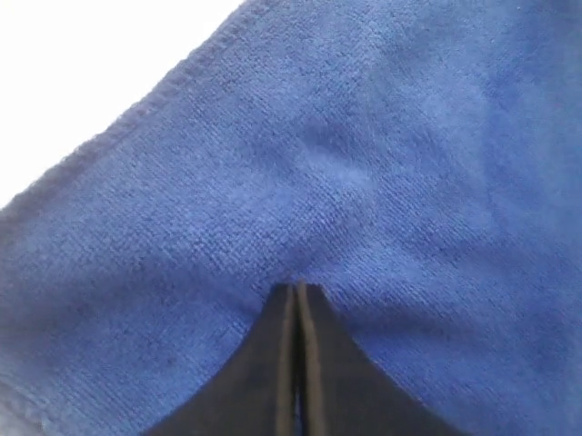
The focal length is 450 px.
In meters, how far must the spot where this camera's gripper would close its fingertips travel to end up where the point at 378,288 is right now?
0.024

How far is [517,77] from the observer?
0.477 ft

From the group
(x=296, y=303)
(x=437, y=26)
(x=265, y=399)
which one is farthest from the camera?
(x=437, y=26)

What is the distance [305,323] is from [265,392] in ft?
0.082

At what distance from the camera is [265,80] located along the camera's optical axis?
128 millimetres

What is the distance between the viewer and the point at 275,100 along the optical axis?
4.97 inches

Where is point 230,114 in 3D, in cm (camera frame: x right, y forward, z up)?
(-1.7, 12.6, 2.3)

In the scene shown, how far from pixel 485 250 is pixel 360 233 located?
38mm

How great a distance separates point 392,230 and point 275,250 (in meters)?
0.034

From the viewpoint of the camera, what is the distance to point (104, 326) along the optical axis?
114mm

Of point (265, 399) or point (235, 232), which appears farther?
point (235, 232)

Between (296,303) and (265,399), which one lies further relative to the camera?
(296,303)

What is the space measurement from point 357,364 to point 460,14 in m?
0.116

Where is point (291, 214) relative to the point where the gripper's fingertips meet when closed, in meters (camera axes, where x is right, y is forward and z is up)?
(-0.001, 0.000, 0.027)

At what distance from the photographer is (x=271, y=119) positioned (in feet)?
0.410

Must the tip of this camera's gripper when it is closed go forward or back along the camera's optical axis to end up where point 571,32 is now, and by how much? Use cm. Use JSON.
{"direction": "forward", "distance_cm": 3.1}

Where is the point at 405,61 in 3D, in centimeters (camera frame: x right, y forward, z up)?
(3.5, 13.6, 4.1)

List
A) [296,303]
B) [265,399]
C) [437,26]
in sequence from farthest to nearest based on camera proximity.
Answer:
[437,26] > [296,303] > [265,399]

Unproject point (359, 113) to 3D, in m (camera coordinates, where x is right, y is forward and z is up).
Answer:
(0.020, 0.129, 0.025)

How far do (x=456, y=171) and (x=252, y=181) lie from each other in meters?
0.061

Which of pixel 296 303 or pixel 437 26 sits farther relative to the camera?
pixel 437 26

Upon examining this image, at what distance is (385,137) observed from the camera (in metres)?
0.131

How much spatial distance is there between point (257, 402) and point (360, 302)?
58 millimetres

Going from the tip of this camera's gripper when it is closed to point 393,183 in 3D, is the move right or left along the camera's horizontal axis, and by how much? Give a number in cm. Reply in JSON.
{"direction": "right", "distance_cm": 2.8}

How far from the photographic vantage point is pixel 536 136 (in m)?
0.144

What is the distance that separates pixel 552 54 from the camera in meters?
0.149

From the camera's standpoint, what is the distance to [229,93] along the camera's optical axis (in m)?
0.128
